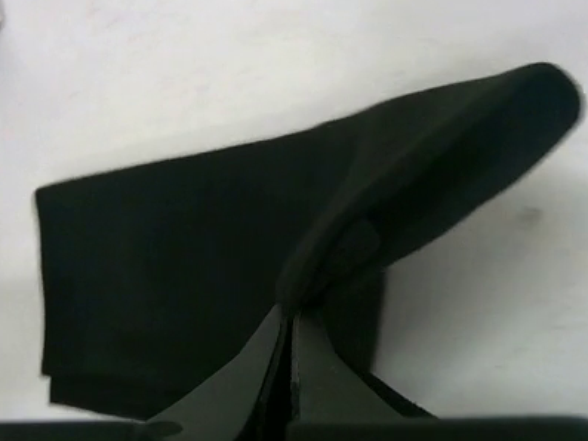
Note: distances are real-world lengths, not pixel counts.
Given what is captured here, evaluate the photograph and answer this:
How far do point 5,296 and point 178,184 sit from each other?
0.768 ft

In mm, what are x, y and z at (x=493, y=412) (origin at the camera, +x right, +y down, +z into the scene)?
(88, 85, 251)

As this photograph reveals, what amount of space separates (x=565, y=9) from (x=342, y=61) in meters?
0.113

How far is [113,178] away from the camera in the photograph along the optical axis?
40.2 cm

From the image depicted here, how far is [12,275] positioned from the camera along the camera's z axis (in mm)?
492

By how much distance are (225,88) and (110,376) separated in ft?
0.651

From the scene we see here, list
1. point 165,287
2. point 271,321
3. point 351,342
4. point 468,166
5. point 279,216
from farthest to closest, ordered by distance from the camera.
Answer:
1. point 165,287
2. point 279,216
3. point 351,342
4. point 468,166
5. point 271,321

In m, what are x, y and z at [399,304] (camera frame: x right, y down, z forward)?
(0.052, 0.041, 0.283)

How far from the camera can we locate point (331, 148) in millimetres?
302

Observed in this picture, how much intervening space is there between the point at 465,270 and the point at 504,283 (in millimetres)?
18

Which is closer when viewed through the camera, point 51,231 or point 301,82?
point 301,82

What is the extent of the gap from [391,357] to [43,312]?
0.273 metres

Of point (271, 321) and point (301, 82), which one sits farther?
point (301, 82)

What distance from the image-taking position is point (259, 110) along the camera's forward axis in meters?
0.348

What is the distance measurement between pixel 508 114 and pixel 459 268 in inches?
3.50

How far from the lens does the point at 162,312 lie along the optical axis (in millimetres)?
356

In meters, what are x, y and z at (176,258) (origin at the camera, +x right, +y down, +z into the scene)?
(-0.071, 0.023, 0.357)

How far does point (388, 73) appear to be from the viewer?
299 millimetres

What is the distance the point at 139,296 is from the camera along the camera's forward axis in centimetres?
37.0

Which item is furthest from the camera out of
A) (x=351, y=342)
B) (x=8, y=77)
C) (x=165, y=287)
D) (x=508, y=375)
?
(x=8, y=77)

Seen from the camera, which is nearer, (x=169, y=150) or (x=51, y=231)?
(x=169, y=150)

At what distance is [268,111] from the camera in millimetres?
343

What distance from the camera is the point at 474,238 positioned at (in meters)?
0.264
